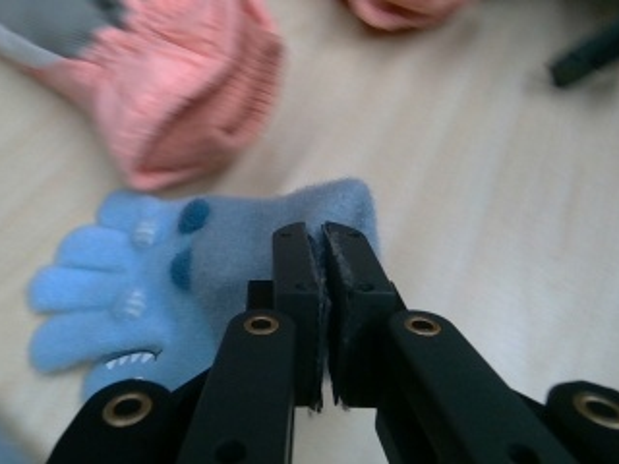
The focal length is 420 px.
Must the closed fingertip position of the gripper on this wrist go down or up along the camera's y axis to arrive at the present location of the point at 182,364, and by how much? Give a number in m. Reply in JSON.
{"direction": "down", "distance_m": 0.036}

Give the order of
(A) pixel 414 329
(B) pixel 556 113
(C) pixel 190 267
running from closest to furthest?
(A) pixel 414 329 → (C) pixel 190 267 → (B) pixel 556 113

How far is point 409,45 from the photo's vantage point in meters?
0.256

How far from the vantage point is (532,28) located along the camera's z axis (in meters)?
0.276

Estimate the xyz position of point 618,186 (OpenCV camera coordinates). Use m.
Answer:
(0.149, -0.022, 0.214)

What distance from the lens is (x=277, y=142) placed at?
8.22 inches

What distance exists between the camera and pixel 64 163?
0.624 ft

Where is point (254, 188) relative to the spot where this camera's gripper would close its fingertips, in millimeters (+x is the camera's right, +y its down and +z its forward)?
(-27, -28, 79)

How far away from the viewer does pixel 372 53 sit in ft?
0.821

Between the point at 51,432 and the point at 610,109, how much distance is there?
12.02 inches

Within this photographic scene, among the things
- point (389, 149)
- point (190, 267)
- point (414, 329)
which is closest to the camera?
point (414, 329)

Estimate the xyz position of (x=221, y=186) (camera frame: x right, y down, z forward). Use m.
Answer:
(-0.041, -0.021, 0.192)

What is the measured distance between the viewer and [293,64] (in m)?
0.240

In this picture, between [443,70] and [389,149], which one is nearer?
[389,149]

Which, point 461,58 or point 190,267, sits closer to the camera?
point 190,267

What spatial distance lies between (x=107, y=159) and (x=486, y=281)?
0.179m

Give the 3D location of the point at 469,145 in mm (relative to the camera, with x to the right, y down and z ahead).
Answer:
(80, -44, 219)

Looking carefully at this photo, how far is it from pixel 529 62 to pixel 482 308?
167 mm

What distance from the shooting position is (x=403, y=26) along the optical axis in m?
0.242

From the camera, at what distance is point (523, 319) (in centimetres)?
17.3

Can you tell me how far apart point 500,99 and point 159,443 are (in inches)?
9.66

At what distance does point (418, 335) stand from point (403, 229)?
123mm

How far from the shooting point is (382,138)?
21.6 centimetres

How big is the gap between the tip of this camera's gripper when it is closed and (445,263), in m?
0.089

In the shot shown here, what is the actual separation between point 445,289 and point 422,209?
0.039 meters

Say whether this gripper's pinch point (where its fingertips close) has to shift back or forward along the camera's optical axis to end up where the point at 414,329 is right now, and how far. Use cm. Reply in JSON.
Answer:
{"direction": "back", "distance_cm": 4.2}

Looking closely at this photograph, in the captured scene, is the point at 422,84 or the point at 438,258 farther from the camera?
the point at 422,84
